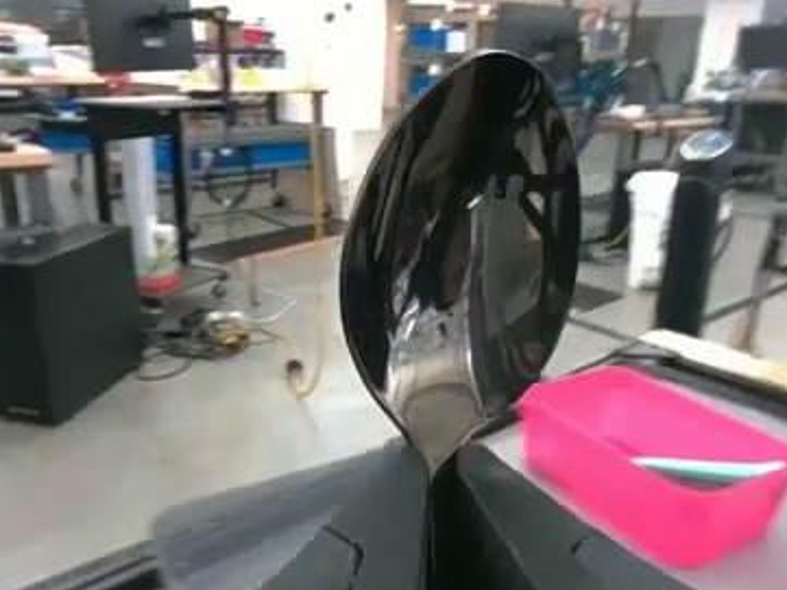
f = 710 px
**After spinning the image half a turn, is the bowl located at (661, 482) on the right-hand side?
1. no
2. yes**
1

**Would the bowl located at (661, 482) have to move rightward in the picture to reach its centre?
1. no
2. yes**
1

